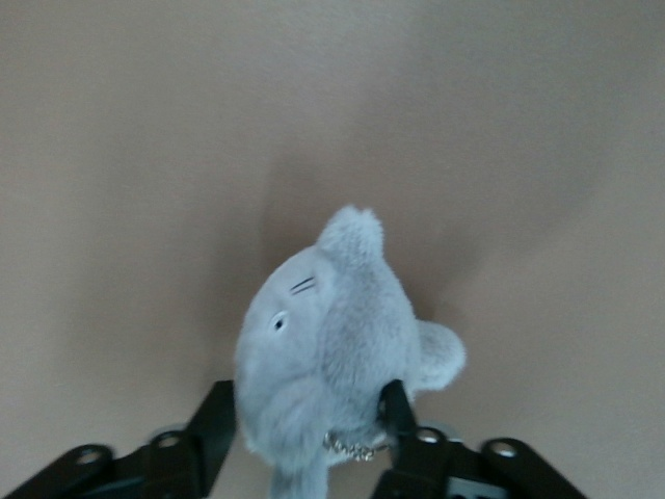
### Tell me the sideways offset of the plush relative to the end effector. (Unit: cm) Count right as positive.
+0.9

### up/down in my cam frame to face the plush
up

